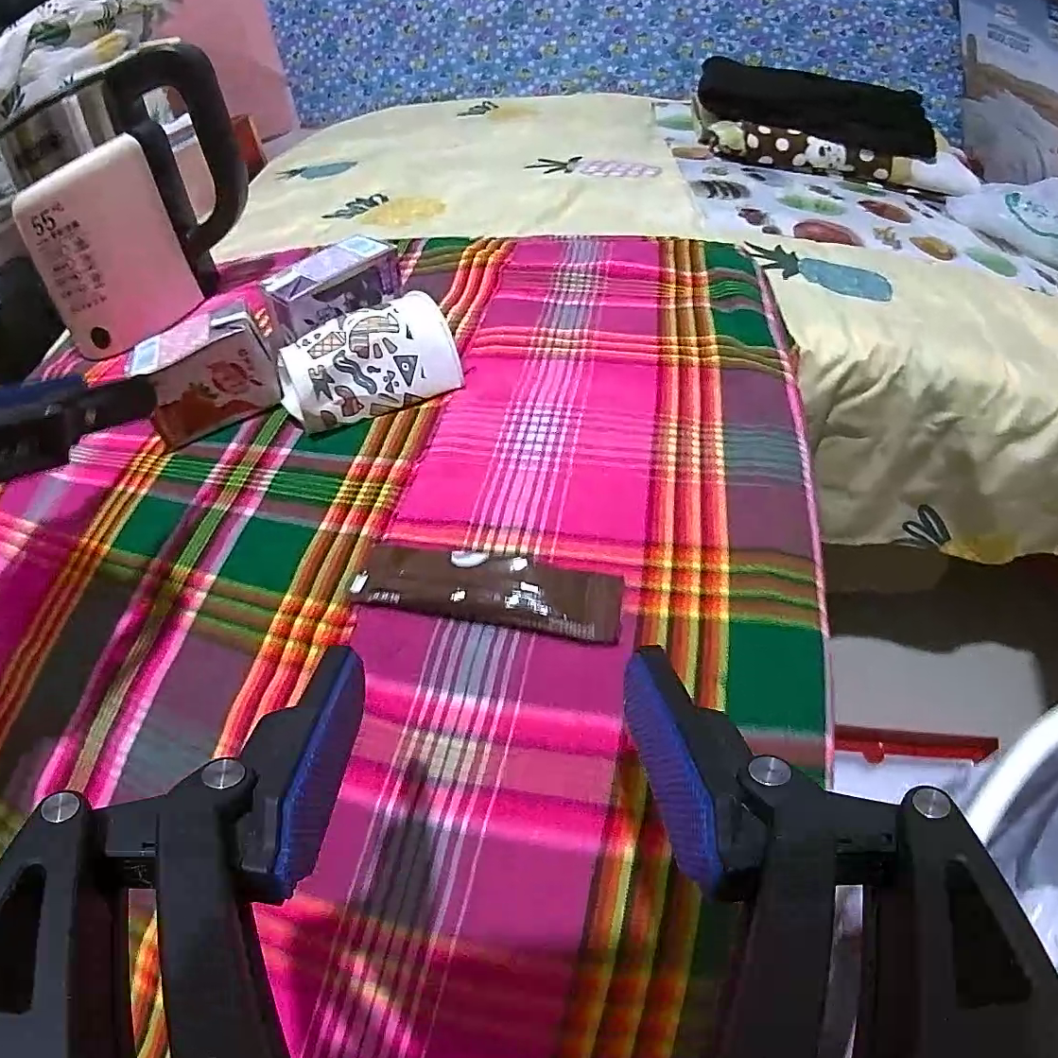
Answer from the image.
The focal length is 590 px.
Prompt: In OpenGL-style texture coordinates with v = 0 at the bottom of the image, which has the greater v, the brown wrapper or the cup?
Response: the cup

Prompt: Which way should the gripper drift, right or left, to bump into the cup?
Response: left

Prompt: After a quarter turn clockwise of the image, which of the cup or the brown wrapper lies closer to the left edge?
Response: the brown wrapper

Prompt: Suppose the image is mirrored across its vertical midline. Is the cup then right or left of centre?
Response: right

